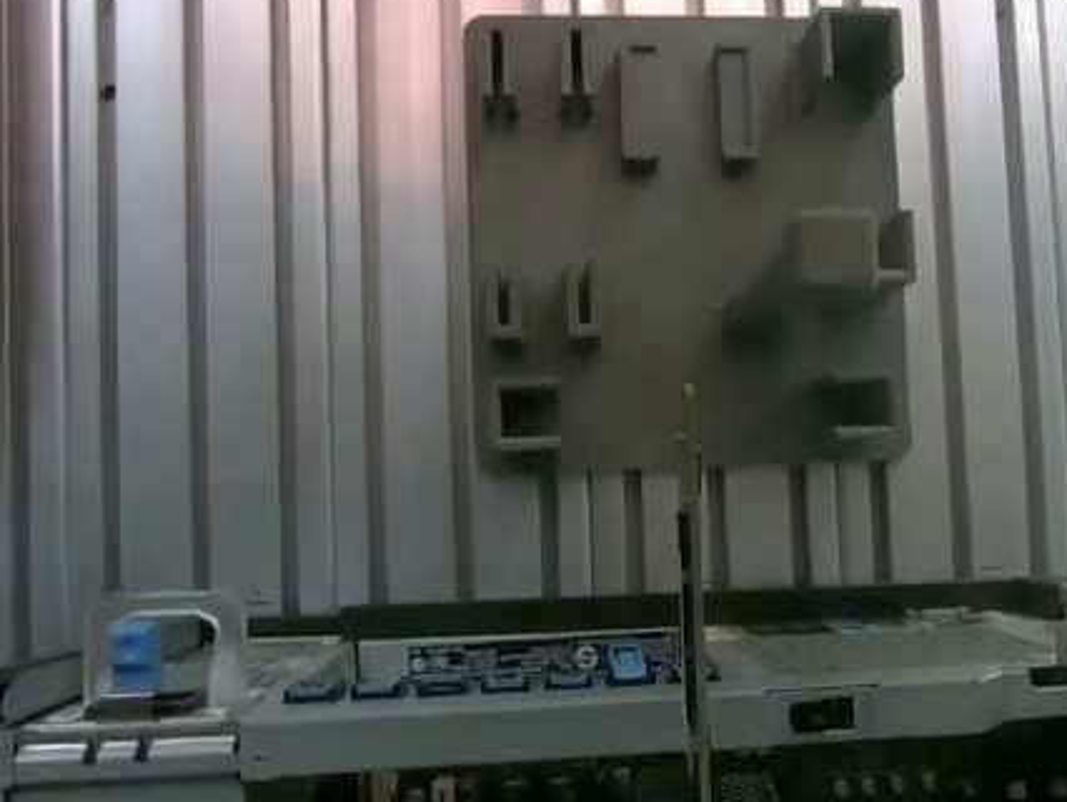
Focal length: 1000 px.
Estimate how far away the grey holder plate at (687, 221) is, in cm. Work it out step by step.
Physical size ≈ 20.2 cm
Edge pixels: (469, 246), (909, 237)
Size in the image = sqrt((909 - 469)^2 + (246 - 237)^2) = 440 px
Distance from the camera = focal length * physical size / size in the image = 1000 * 20.2 / 440 = 45.9 cm
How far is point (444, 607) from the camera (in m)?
0.443
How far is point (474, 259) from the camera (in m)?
0.463
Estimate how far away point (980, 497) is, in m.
0.484
